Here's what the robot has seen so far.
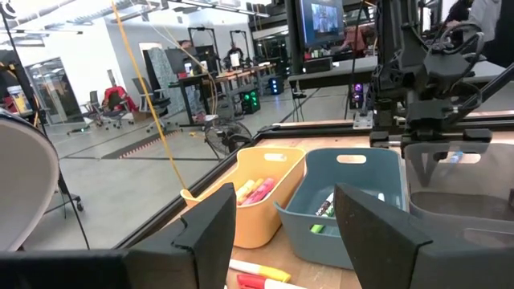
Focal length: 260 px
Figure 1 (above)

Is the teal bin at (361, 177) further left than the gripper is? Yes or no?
No
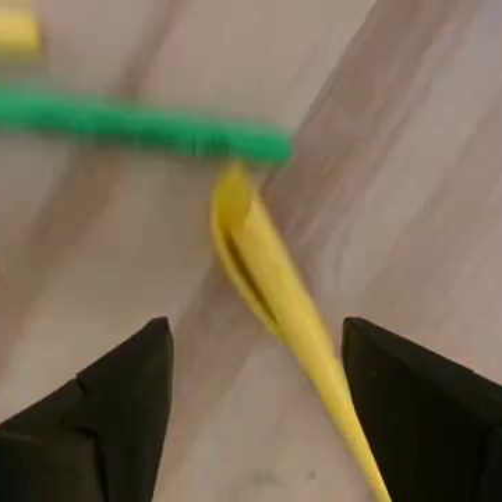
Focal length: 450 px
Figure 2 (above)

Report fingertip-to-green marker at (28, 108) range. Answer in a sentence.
The green marker at (28, 108) is located 7.5 cm from the end effector's fingertips.
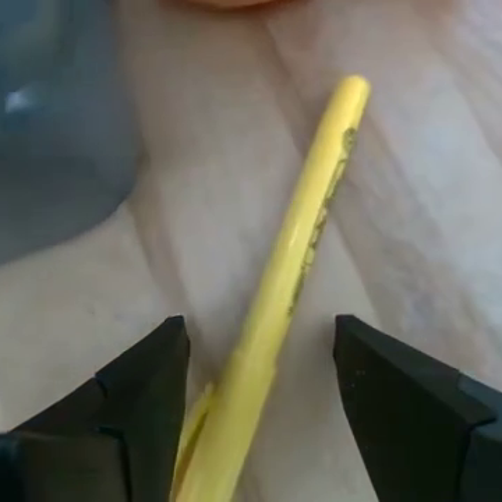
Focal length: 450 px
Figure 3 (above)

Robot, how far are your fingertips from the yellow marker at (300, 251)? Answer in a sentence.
From the fingertips, the distance to the yellow marker at (300, 251) comes to 2.3 cm.
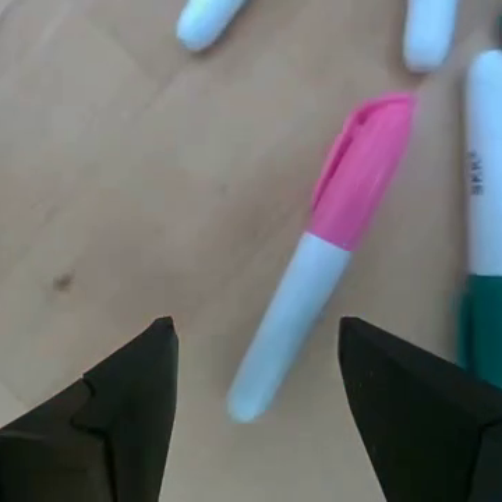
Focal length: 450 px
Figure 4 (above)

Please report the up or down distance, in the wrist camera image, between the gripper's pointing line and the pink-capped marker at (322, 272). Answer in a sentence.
Relative to where the jaws point in the wrist view, the pink-capped marker at (322, 272) is 1.6 cm up.
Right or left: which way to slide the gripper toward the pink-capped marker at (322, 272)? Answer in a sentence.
Measured against the claw, the pink-capped marker at (322, 272) lies right.
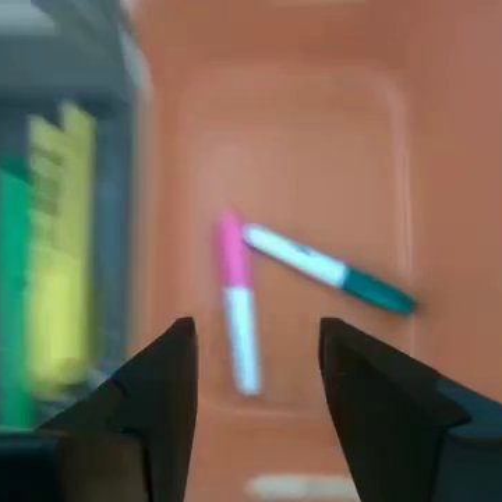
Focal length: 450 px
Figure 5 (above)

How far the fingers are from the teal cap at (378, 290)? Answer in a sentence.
Right now, the teal cap at (378, 290) is 12.6 cm from the gripper tips.
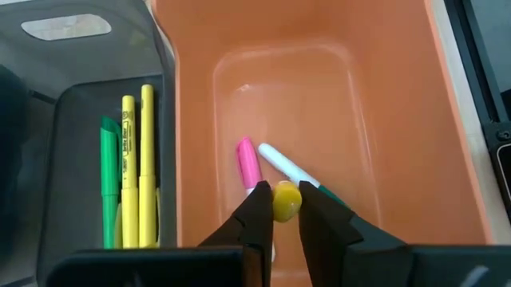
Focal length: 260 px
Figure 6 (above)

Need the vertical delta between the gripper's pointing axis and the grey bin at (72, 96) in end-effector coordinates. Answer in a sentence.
Measured in the wrist cam image, the grey bin at (72, 96)'s vertical distance from the end effector's aim line is 2.0 cm up.
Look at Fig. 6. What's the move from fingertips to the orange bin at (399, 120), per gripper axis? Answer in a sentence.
Reaching the orange bin at (399, 120) means the fingers travel 7.6 cm to the right, 1.7 cm up and 5.5 cm forward.
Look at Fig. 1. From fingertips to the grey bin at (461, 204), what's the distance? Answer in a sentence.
Measured at the fingertips, my distance to the grey bin at (461, 204) is 39.0 cm.
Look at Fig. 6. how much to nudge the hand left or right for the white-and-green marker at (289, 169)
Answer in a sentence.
The left-right offset of the white-and-green marker at (289, 169) with respect to the end effector is 1.2 cm to the right.
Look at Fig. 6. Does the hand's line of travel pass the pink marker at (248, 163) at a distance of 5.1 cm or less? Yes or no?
Yes
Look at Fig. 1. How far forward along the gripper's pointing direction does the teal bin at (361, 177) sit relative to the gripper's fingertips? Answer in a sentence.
Looking down the gripper's axis, the fingertips are behind the teal bin at (361, 177) by 31.5 cm.
